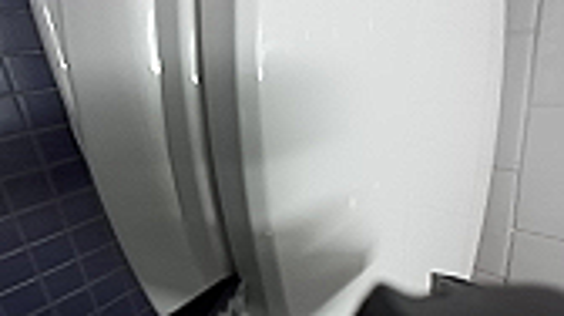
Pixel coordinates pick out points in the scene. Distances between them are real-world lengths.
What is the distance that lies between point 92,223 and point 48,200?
7.5 centimetres

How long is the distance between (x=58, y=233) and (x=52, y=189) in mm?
70

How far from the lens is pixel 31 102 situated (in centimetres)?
43.6

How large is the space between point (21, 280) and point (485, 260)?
0.655 m

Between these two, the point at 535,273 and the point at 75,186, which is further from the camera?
the point at 75,186

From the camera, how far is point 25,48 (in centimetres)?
42.7

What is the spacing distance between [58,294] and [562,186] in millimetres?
694

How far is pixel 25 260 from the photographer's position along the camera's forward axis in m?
0.440

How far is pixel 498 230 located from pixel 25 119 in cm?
66.2

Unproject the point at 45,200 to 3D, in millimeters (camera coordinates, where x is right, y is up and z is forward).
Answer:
(-352, -51, 453)

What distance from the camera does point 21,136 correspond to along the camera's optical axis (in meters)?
0.429

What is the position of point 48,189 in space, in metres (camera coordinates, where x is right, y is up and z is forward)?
(-0.348, -0.036, 0.455)

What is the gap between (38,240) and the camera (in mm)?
449

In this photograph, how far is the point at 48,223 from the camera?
45.7 centimetres

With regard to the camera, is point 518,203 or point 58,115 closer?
point 518,203

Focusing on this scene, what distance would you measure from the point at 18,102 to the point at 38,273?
25.5 centimetres

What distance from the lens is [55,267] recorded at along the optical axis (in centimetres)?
46.7

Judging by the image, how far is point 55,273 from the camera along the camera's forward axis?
0.468m

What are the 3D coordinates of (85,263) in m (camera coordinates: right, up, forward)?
(-0.319, -0.162, 0.498)

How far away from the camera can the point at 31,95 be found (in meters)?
0.435
